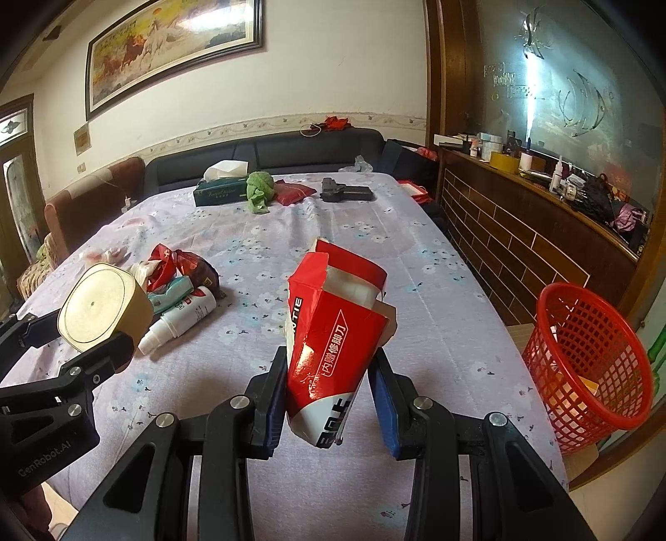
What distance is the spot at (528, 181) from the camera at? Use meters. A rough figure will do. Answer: 0.51 meters
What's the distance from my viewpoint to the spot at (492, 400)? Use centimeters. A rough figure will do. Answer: 16 centimeters
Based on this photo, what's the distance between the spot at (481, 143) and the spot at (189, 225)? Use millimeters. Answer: 1053 millimeters
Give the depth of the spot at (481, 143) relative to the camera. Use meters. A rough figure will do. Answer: 0.77 meters
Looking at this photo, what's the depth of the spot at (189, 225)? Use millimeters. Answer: 475 millimeters
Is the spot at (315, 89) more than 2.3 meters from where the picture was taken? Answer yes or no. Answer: no
